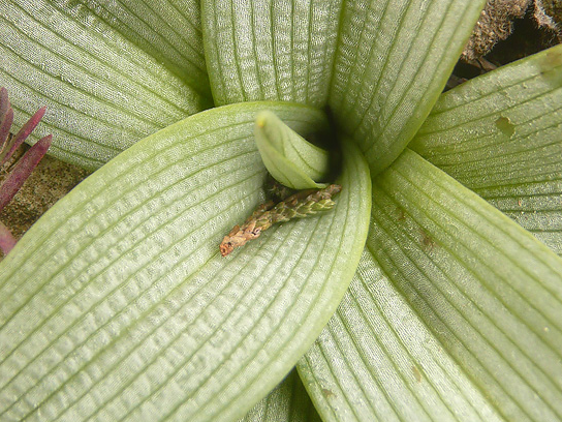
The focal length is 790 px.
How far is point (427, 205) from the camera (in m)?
0.068
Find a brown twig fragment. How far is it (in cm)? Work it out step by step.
Position in the image: (280, 215)
Edge pixels: (219, 245), (340, 186)
Size in pixels = √((340 - 219)² + (245 - 186)²) = 135 px
True size ≈ 1.2 cm
Depth = focal length · true size / size in pixels = 790 · 1.2 / 135 = 7.0 cm
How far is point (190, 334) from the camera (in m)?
0.061
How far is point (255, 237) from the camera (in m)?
0.068
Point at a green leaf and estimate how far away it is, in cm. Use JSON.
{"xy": [123, 330], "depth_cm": 6.1}
